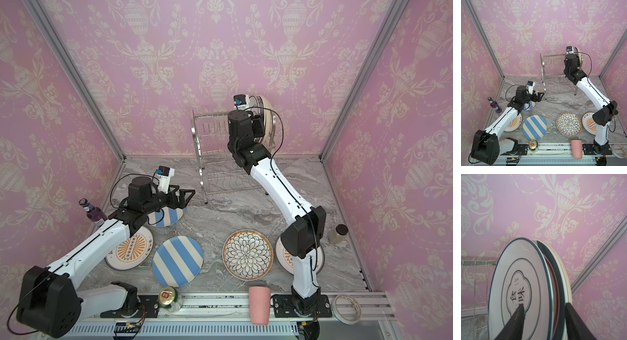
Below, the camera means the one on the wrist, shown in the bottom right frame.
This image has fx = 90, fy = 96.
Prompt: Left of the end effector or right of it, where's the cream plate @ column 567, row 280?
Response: Right.

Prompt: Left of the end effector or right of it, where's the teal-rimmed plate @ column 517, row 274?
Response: Left.

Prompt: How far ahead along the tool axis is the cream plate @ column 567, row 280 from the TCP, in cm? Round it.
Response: 3 cm.

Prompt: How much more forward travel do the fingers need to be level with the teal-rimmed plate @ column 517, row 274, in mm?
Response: 80 mm.

